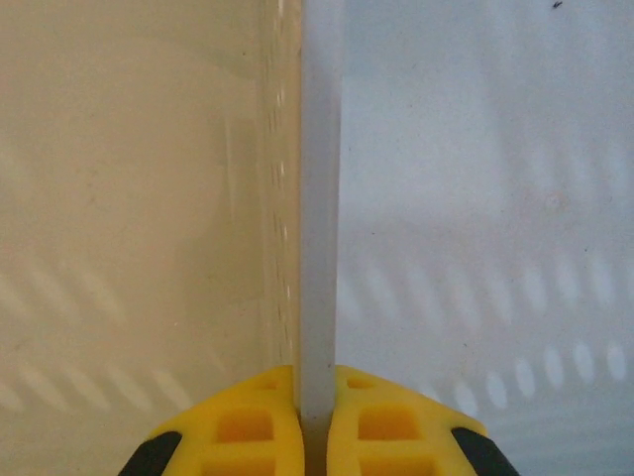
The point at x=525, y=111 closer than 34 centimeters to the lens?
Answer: Yes.
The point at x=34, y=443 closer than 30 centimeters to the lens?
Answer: Yes.
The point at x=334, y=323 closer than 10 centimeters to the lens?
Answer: Yes.
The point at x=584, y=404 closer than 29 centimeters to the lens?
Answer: Yes.
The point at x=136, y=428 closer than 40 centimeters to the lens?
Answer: Yes.
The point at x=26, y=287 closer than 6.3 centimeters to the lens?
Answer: No.
